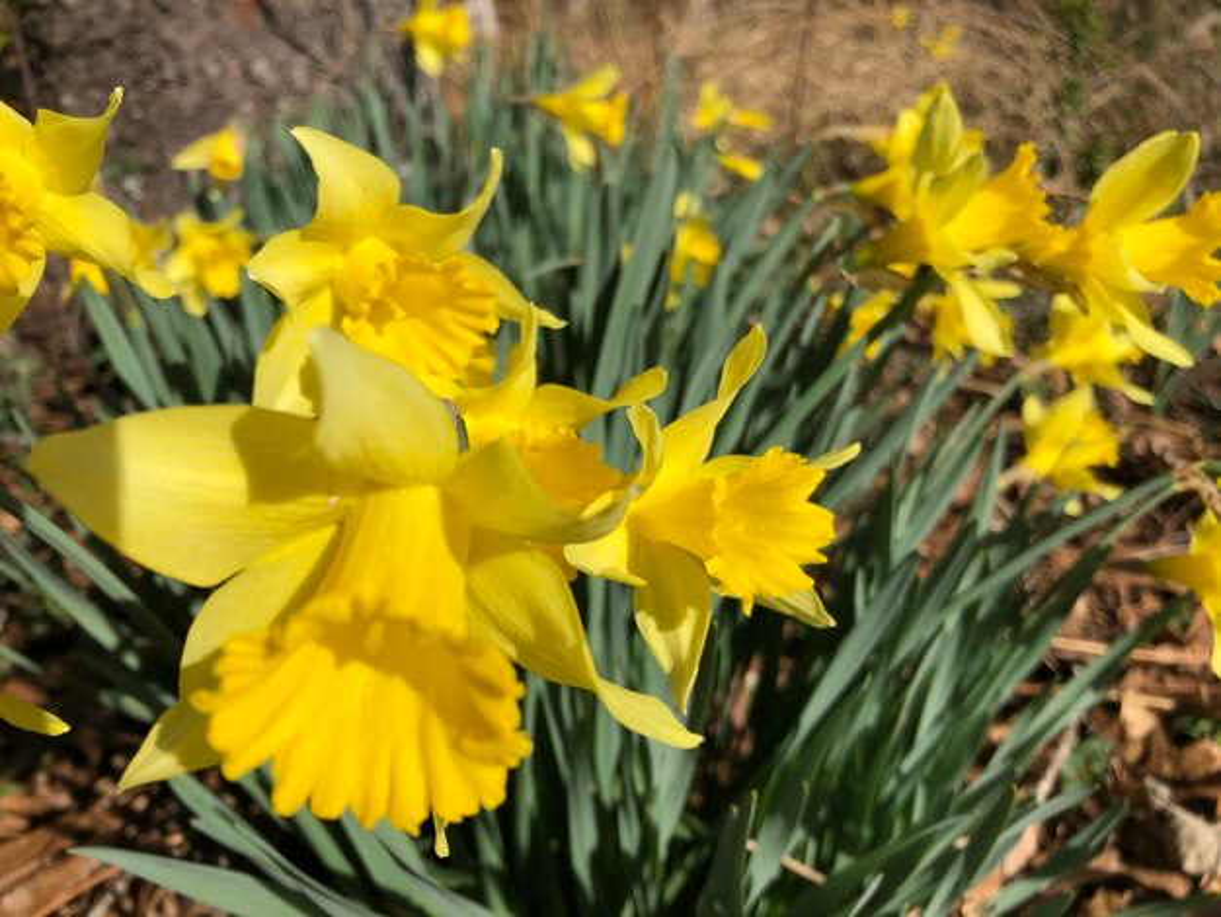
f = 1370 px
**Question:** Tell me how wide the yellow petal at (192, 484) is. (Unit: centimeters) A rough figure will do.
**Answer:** Something like 2 centimeters.

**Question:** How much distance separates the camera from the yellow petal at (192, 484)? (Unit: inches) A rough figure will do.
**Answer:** Approximately 7 inches.

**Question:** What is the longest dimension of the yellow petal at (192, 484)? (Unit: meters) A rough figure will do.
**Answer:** It's about 0.04 meters long.

